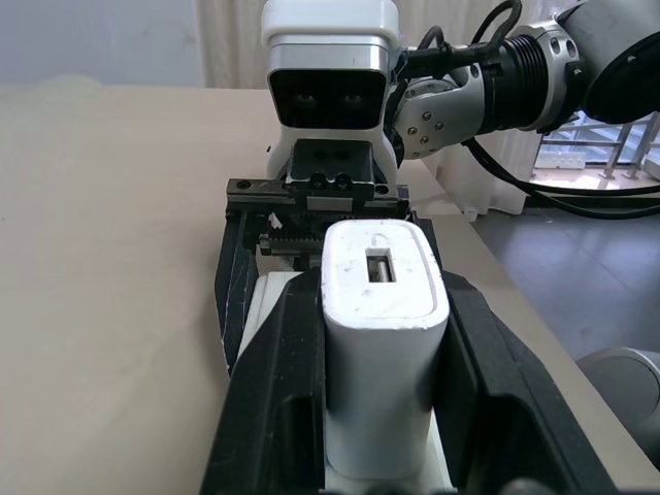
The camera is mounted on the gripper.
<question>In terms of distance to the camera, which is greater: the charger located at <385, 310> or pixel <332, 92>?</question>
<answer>pixel <332, 92></answer>
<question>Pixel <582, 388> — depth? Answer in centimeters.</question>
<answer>roughly 16 cm</answer>
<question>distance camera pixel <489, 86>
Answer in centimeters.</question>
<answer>roughly 25 cm</answer>
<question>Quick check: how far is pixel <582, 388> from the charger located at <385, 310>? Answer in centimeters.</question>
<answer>roughly 13 cm</answer>
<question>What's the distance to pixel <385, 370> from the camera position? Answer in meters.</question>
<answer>roughly 0.07 m</answer>
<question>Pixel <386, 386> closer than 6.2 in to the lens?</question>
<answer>yes</answer>
